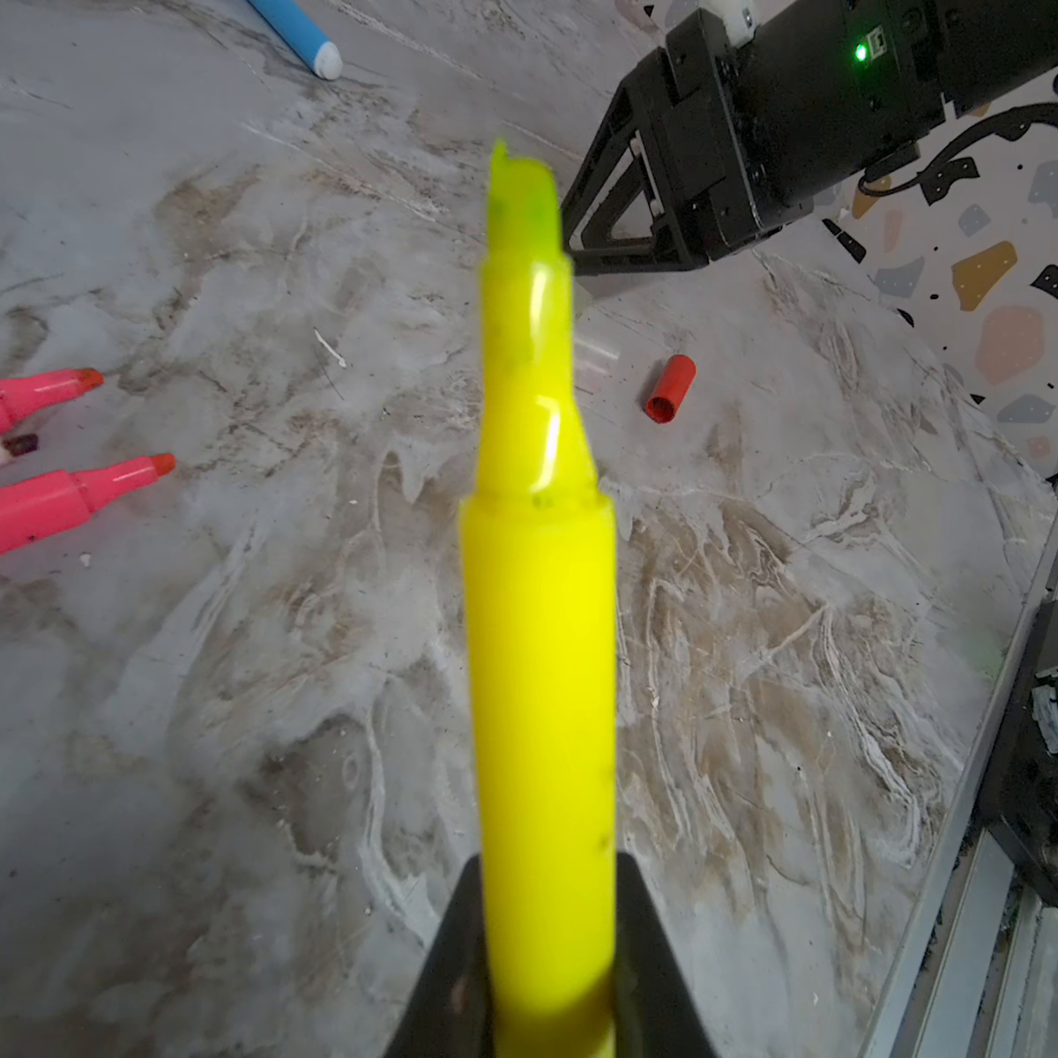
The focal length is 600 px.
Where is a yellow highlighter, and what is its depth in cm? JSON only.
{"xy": [549, 935], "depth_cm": 5.9}
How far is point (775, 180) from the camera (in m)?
0.221
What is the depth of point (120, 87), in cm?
24.3
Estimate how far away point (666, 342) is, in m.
0.339
